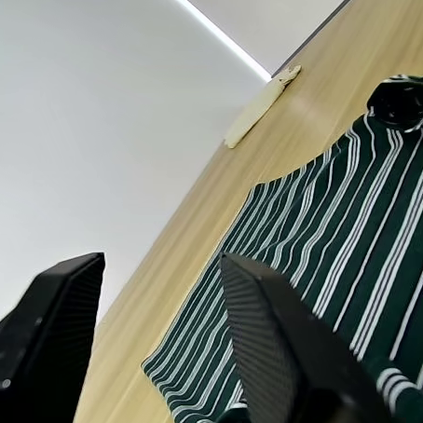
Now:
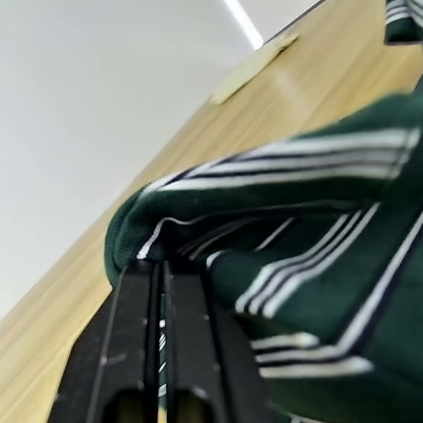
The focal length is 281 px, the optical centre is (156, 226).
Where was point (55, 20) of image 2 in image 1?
[69, 114]
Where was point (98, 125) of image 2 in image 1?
[117, 195]
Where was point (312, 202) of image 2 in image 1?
moved
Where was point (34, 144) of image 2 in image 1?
[61, 224]
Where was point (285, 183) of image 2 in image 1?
moved
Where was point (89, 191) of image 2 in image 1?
[116, 258]
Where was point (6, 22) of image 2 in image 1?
[28, 125]
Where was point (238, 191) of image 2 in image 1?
moved
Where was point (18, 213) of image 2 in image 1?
hidden
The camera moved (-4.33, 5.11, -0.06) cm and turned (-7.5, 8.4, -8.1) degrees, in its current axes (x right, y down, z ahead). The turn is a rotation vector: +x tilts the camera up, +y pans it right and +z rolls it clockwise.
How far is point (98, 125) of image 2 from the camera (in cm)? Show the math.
In image 1: (117, 195)
Lens distortion: small
With the camera's turn undone = (117, 195) rotated by (7.5, -8.4, 8.1) degrees = (80, 147)
Parallax in y = 147 − 125 = 22 px
Pixels from centre = 147 − 226 = -79 px
Depth = (focal length × move down − pixels from centre × move ahead) ÷ parallax = (281 × 5.11 − (-79) × (-0.06)) ÷ 22 = (1435.91 − 4.74) ÷ 22 = 1431.17 ÷ 22 = 65.1 cm
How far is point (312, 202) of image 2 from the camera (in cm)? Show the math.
In image 1: it moved, so can't triangulate
Estimated depth ≈ 7.8 cm
